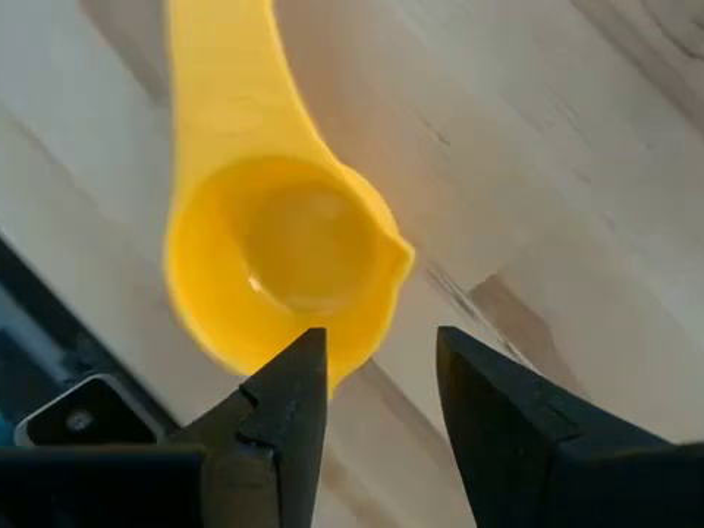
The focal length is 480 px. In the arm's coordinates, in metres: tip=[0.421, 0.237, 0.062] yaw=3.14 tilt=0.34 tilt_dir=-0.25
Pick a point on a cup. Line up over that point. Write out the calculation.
Cup: pixel (276, 264)
Spot straight below the gripper: (431, 270)
Gap right in the picture ≈ -0.054 m
Gap up in the picture ≈ 0.000 m
Picture right, in the arm's axes = (cos(yaw), sin(yaw)) = (cos(3.14), sin(3.14)) = (-1.000, 0.002)
Picture up, in the arm's axes = (-sin(yaw), cos(yaw)) = (-0.002, -1.000)
Move = gap right × picture right + gap up × picture up = -0.054 × (-1.000, 0.002) + 0.000 × (-0.002, -1.000) = (0.054, 0.000) m
Goal = tip + move = (0.421, 0.237) + (0.054, 0.000) = (0.475, 0.237) m
Distance to move = √(0.054² + 0.000²) = 0.054 m
Lined up before moving (within 0.02 m)? 0.054 ≥ 0.02, so no
